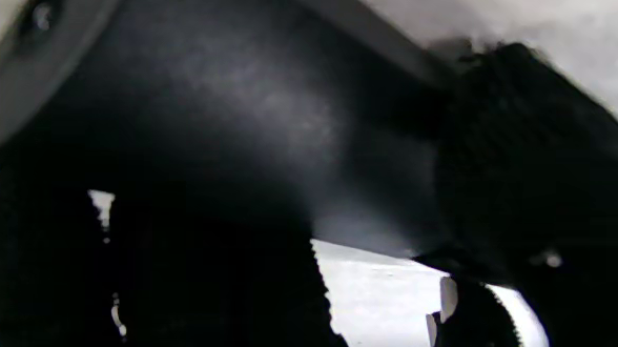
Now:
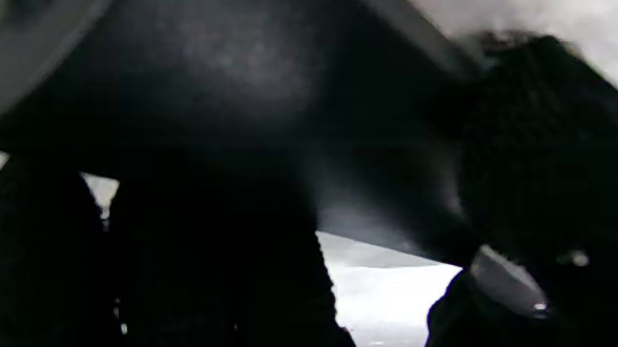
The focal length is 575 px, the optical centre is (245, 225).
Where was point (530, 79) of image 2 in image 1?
[498, 86]
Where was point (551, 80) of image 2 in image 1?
[519, 87]
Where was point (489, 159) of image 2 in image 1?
[468, 163]
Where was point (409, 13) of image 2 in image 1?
[388, 29]
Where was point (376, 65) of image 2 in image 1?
[359, 78]
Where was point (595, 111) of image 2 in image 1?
[566, 117]
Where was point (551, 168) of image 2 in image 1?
[525, 170]
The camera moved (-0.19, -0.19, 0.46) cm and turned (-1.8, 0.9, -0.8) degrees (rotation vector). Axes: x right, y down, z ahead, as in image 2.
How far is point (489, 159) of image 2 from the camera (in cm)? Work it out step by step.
Same point in image 1: (468, 163)
Lens distortion: small
Corrected for the turn = (468, 163) rotated by (1.8, -0.9, 0.8) degrees = (459, 148)
Shift in x = 459 - 489 = -30 px
Pixels from centre = 459 - 245 = 214 px
Depth = (focal length * move right - pixels from centre * move ahead) / shift = (575 * (-0.19) - 214 * 0.46) / (-30) = (-109.25 - 98.44) / (-30) = -207.69 / (-30) = 6.9 cm
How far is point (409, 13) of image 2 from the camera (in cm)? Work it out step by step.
Same point in image 1: (388, 29)
Lens distortion: small
Corrected for the turn = (388, 29) rotated by (1.8, -0.9, 0.8) degrees = (383, 11)
Shift in x = 383 - 409 = -26 px
Pixels from centre = 383 - 245 = 138 px
Depth = (focal length * move right - pixels from centre * move ahead) / shift = (575 * (-0.19) - 138 * 0.46) / (-26) = (-109.25 - 63.48) / (-26) = -172.73 / (-26) = 6.6 cm
